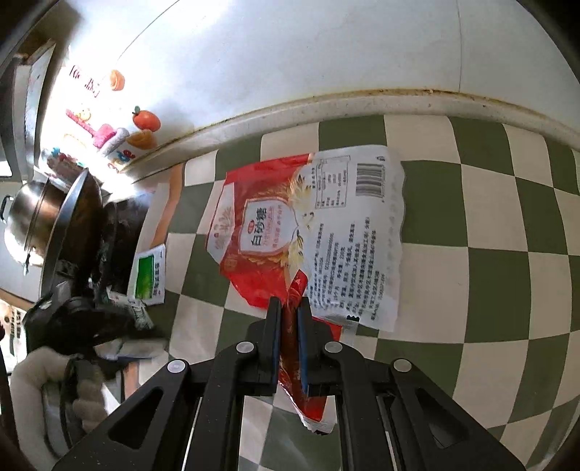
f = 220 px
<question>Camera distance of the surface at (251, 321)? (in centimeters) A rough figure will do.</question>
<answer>20 cm from the camera.</answer>
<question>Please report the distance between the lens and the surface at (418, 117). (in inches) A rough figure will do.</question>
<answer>I'd estimate 7 in.</answer>
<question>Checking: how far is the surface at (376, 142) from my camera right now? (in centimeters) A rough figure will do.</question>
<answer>Somewhere near 21 cm.</answer>
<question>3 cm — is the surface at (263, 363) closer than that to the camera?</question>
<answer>No</answer>
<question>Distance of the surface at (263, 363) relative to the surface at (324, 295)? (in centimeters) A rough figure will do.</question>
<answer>Looks like 11 cm.</answer>
